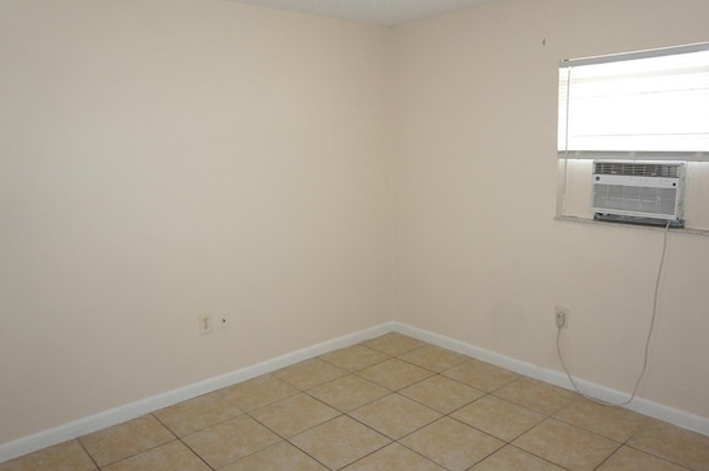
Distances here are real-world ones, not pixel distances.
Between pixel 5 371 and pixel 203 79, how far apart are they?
5.82ft

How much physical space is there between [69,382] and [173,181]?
3.80ft

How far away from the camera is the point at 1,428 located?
258 cm

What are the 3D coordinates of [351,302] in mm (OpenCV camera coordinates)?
(-18, 488, 3961)

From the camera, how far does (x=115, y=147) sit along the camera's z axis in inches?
110

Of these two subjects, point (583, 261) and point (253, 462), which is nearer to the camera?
point (253, 462)

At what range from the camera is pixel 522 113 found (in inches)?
126

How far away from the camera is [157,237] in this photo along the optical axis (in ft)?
9.78

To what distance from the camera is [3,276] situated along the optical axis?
253 centimetres

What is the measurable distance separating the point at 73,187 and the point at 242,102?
106 centimetres

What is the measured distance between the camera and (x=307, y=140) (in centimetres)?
356

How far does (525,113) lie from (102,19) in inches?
92.0

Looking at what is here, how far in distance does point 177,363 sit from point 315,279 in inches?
41.2

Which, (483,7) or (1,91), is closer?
(1,91)

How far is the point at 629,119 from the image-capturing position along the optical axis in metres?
2.76

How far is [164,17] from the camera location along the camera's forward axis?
2862 millimetres

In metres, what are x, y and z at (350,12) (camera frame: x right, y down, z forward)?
(-0.02, -1.41, 3.39)

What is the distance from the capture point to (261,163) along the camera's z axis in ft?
11.0

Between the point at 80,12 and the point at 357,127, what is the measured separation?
1845 mm

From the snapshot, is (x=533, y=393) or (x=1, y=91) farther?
(x=533, y=393)

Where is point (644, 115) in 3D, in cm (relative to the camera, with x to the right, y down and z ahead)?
(146, -60, 270)
